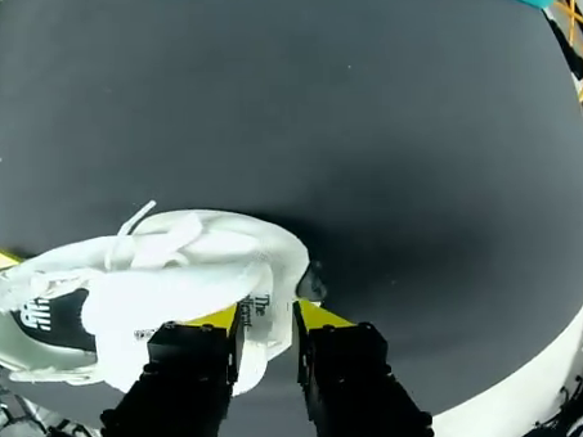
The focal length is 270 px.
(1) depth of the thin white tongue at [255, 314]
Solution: Approximately 0.121 meters.
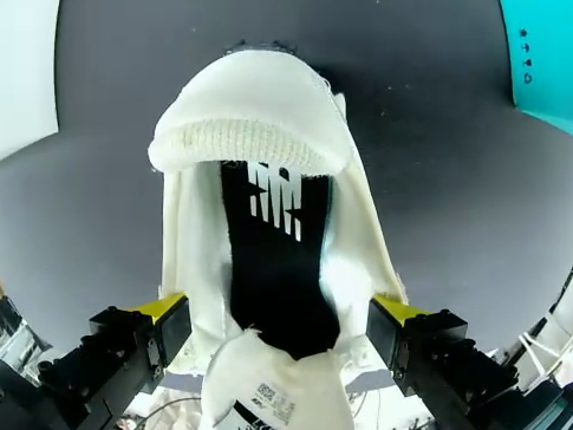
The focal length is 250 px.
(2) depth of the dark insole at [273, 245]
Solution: Approximately 0.142 meters.
